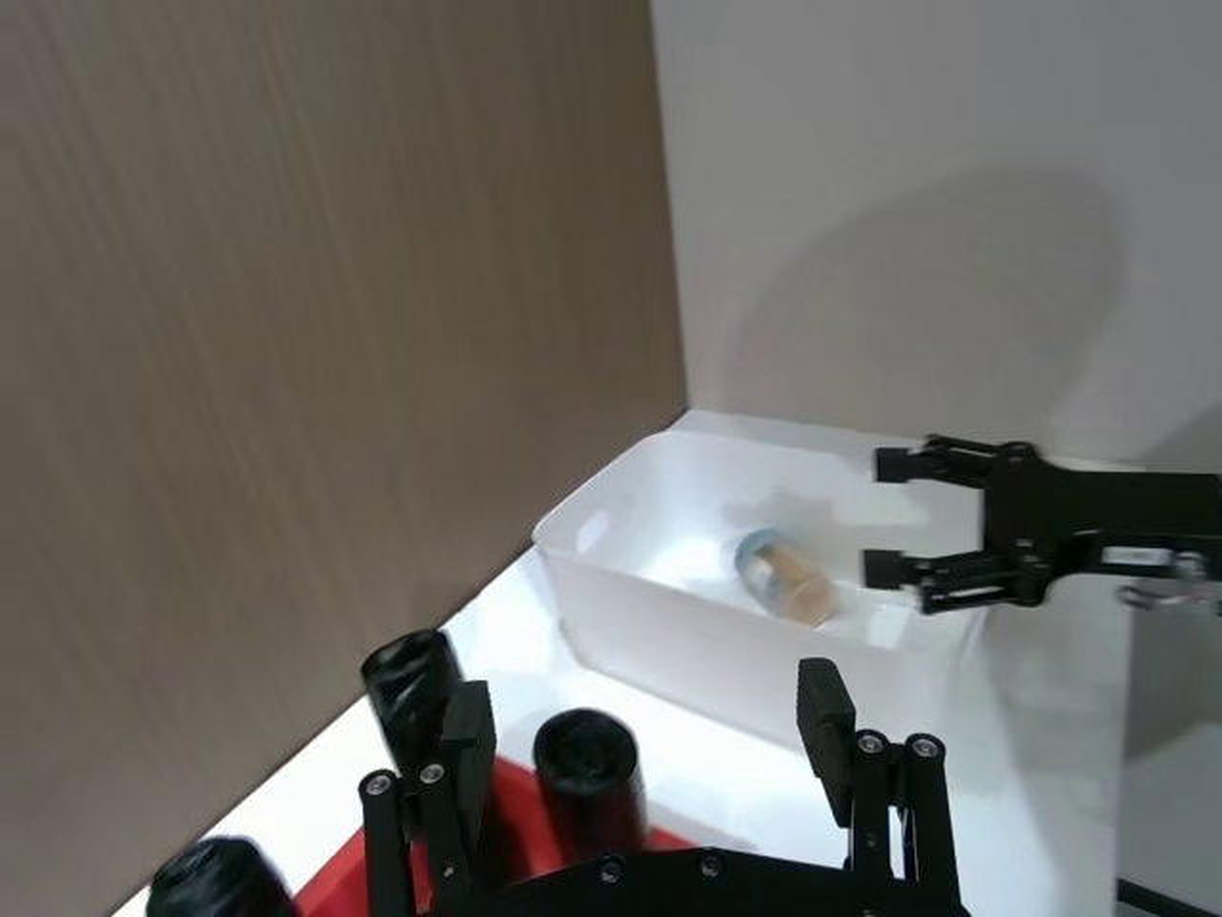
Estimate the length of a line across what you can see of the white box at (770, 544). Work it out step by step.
Real span ≈ 22.3 cm
Edges: (703, 713), (808, 449)
Span in the image = sqrt((808 - 703)^2 + (713 - 449)^2) = 284 px
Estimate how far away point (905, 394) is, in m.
0.833
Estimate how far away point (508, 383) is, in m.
0.688
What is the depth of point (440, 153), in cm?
57.8
